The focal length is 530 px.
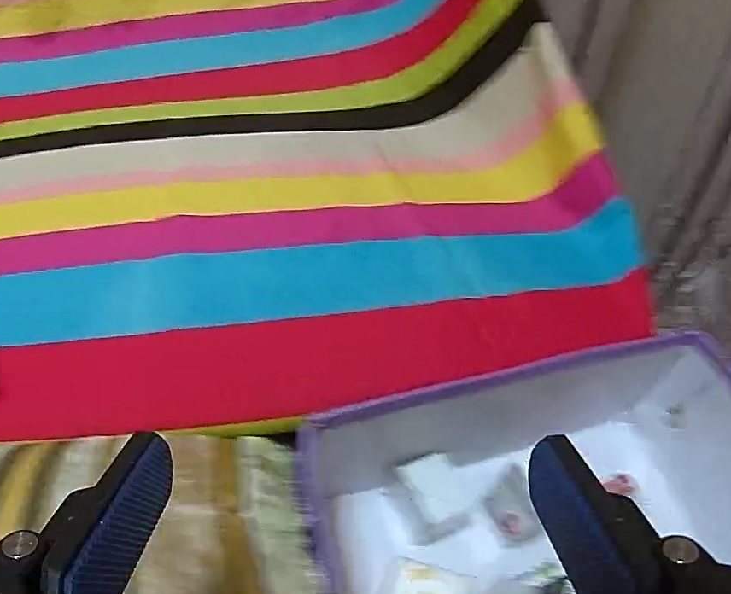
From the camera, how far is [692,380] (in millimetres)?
355

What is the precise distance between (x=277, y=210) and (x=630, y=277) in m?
0.278

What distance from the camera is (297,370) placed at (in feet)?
0.927

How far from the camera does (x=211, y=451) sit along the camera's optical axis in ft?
0.735

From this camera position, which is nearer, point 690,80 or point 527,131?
point 527,131

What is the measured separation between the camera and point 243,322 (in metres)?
0.301

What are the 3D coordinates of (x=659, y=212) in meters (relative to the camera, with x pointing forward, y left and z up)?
(0.978, -0.619, 0.177)

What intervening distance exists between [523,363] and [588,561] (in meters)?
0.239

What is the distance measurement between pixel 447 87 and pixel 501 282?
10.14 inches

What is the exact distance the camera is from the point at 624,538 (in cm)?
7.2

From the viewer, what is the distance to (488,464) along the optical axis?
0.373 m

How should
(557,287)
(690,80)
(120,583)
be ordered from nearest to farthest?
1. (120,583)
2. (557,287)
3. (690,80)

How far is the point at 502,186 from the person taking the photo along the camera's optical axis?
1.493 ft

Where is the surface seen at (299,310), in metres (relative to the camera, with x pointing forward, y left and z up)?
(0.314, 0.039, -0.008)

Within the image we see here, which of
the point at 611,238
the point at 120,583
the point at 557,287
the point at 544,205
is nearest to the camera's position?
the point at 120,583

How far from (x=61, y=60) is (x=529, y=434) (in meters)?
0.643

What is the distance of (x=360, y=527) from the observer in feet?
1.059

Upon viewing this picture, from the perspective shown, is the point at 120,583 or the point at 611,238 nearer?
the point at 120,583

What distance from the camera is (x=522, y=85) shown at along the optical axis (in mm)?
453

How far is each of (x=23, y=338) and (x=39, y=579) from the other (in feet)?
0.833

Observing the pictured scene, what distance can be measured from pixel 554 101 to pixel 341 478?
36.0 cm

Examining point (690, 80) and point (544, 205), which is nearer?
point (544, 205)

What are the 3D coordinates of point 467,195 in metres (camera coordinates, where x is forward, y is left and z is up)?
(0.437, -0.087, 0.086)
